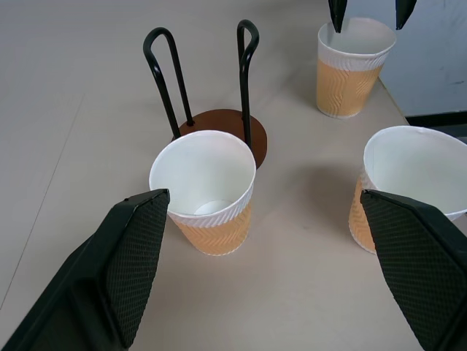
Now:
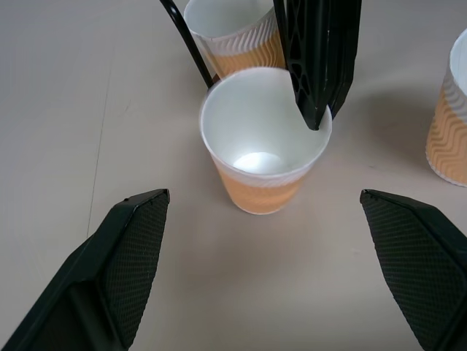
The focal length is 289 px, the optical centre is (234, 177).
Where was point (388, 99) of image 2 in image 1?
[325, 172]
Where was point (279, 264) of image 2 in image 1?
[212, 307]
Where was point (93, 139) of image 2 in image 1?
[51, 161]
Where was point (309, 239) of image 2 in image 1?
[243, 286]
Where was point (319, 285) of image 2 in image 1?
[247, 331]
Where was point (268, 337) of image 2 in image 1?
out of view
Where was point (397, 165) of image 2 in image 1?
[325, 229]
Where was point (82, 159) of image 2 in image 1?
[35, 179]
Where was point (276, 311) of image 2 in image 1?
out of view
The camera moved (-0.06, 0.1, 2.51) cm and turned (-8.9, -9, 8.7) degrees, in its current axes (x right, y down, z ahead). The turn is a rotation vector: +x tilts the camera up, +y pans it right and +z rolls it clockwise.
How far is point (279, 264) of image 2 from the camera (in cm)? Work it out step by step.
Same point in image 1: (212, 307)
Lens distortion: small
Without the rotation = (212, 307) rotated by (8.9, 9, -8.7) degrees = (273, 255)
Disparity in y = 255 − 264 = -9 px, too small to triangulate
Depth by eye ≈ 20.9 cm
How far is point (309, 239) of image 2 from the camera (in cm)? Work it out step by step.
Same point in image 1: (243, 286)
Lens distortion: small
Without the rotation = (243, 286) rotated by (8.9, 9, -8.7) degrees = (300, 233)
Disparity in x = 300 − 309 = -9 px, too small to triangulate
Depth by eye ≈ 21.1 cm
